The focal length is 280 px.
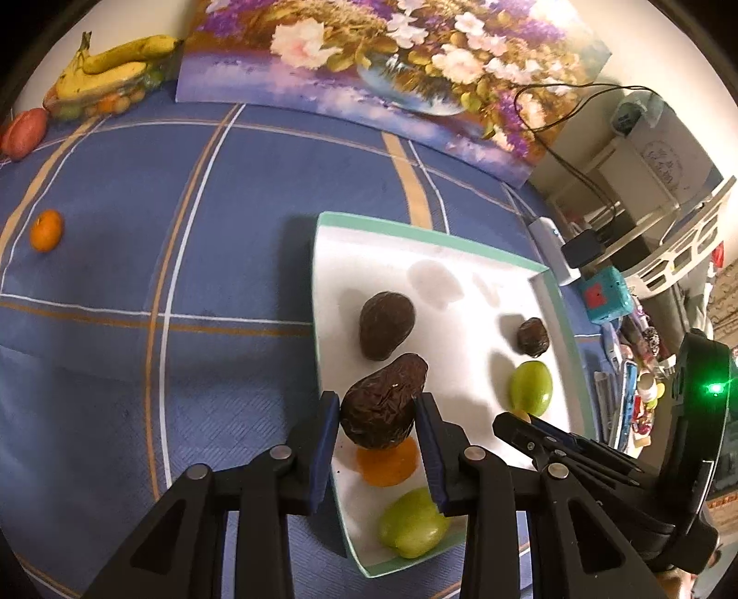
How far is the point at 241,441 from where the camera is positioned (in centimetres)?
13.6

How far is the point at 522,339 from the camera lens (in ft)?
0.806

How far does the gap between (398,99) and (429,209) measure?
7.21 inches

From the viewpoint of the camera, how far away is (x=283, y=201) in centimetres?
20.8

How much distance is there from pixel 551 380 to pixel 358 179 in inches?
10.25

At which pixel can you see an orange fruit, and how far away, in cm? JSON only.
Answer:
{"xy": [388, 463], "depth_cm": 13.5}

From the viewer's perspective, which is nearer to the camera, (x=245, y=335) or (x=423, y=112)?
(x=245, y=335)

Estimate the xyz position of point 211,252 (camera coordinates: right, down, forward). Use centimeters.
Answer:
(-11.1, -4.9, 16.8)

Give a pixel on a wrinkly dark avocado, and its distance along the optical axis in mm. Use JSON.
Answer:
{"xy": [385, 406], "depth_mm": 109}

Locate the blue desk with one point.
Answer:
(139,184)

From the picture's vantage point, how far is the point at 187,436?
12.3 centimetres

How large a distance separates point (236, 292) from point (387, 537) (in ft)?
0.570

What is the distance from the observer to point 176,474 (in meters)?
0.111

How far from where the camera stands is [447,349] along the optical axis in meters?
0.218

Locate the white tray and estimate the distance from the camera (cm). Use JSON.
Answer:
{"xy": [544, 281], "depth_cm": 30.9}

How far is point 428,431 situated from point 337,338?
0.350ft

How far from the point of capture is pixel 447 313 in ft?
0.765

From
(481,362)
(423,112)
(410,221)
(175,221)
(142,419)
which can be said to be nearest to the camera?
(142,419)

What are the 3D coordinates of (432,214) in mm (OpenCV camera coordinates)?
(62, -114, 275)

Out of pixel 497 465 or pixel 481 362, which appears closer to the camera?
pixel 497 465

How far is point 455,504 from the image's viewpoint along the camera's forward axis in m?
0.061
